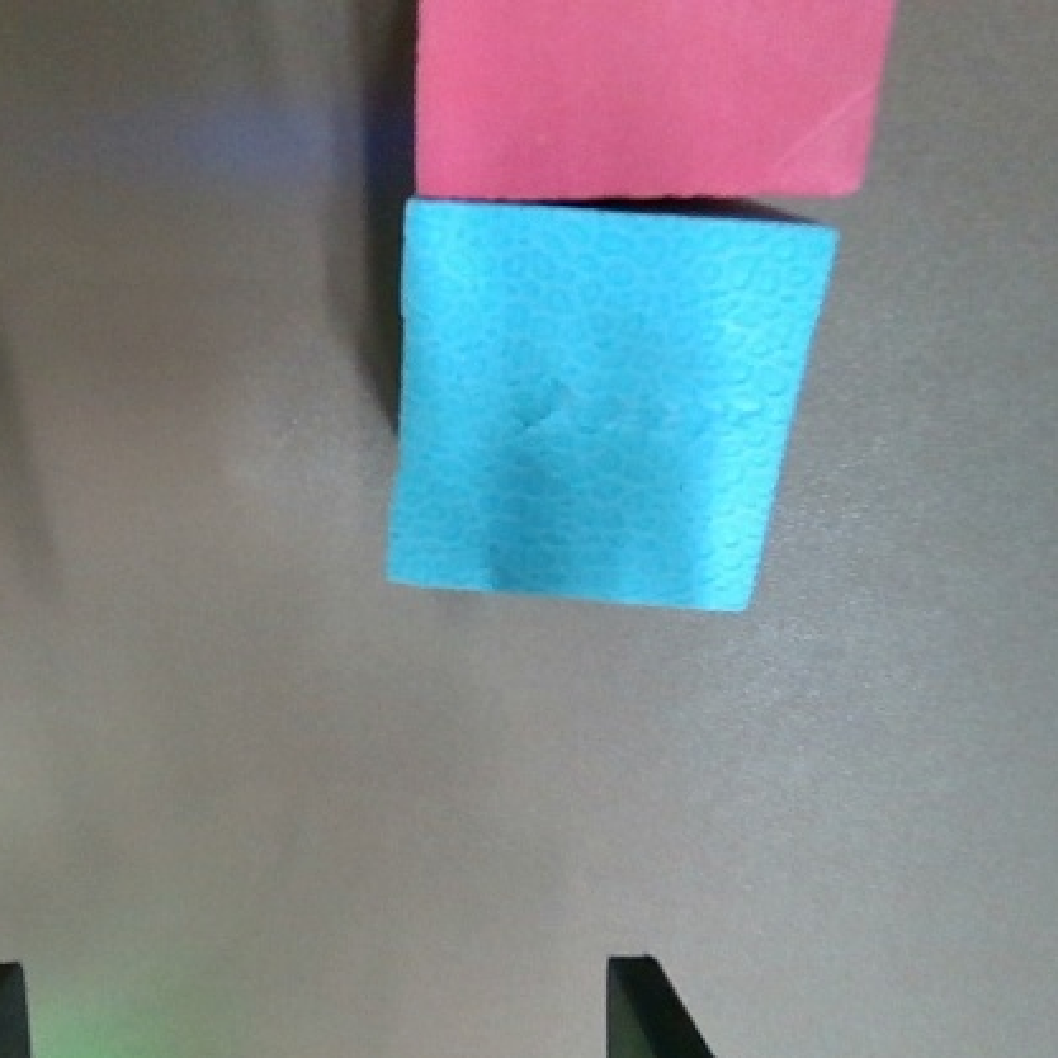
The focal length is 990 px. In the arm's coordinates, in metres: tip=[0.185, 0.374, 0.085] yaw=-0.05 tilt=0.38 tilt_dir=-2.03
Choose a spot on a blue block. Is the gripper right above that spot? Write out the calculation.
Blue block: at (615, 402)
Going straight down, the gripper lands at: (392, 695)
Error right in the picture ≈ 0.042 m
Error up in the picture ≈ 0.090 m
Picture right, in the arm's axes = (cos(yaw), sin(yaw)) = (cos(-0.05), sin(-0.05)) = (0.999, -0.050)
Picture up, in the arm's axes = (-sin(yaw), cos(yaw)) = (0.050, 0.999)
Move = error right * picture right + error up * picture up = 0.042 * (0.999, -0.050) + 0.090 * (0.050, 0.999) = (0.046, 0.088) m
New position = tip + move = (0.185, 0.374) + (0.046, 0.088) = (0.231, 0.462) m
Length of the move = sqrt(0.046^2 + 0.088^2) = 0.099 m
Lined up (within 0.02 m)? 0.099 >= 0.02, so no
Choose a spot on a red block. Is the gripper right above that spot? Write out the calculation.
Red block: at (650, 97)
Going straight down, the gripper lands at: (392, 695)
Error right in the picture ≈ 0.043 m
Error up in the picture ≈ 0.130 m
Picture right, in the arm's axes = (cos(yaw), sin(yaw)) = (cos(-0.05), sin(-0.05)) = (0.999, -0.050)
Picture up, in the arm's axes = (-sin(yaw), cos(yaw)) = (0.050, 0.999)
Move = error right * picture right + error up * picture up = 0.043 * (0.999, -0.050) + 0.130 * (0.050, 0.999) = (0.049, 0.128) m
New position = tip + move = (0.185, 0.374) + (0.049, 0.128) = (0.234, 0.502) m
Length of the move = sqrt(0.049^2 + 0.128^2) = 0.137 m
Lined up (within 0.02 m)? 0.137 >= 0.02, so no
